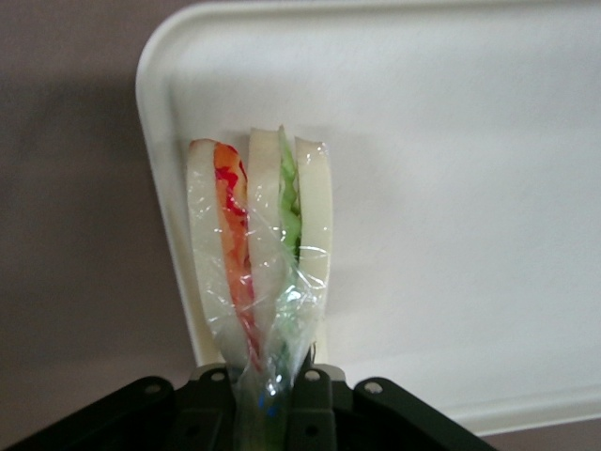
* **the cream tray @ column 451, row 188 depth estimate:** 18.8 cm.
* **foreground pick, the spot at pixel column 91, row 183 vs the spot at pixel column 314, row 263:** The spot at pixel column 314, row 263.
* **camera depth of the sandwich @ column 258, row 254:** 11.4 cm.
